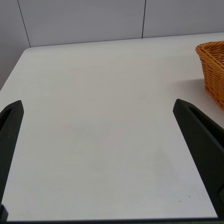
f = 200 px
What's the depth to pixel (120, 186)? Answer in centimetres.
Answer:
~29.6 centimetres.
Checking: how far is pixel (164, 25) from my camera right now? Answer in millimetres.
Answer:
~711 millimetres.
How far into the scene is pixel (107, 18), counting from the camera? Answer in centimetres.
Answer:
~66.7 centimetres.
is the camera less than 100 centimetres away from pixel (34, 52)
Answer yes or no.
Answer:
Yes.
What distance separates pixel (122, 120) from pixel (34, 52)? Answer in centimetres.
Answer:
~43.3 centimetres.
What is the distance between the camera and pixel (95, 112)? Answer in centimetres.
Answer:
~42.4 centimetres.
